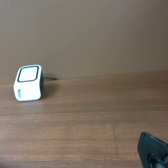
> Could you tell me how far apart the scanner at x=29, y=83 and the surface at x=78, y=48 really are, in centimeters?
23.2 centimeters
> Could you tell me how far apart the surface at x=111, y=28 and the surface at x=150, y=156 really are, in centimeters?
53.1 centimeters
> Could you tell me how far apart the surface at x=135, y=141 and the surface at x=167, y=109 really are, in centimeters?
14.9 centimeters
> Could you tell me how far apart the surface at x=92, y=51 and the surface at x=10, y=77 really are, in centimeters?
36.9 centimeters
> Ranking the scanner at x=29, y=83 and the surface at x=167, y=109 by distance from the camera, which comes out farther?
the scanner at x=29, y=83
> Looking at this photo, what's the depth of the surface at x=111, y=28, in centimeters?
55.7 centimeters
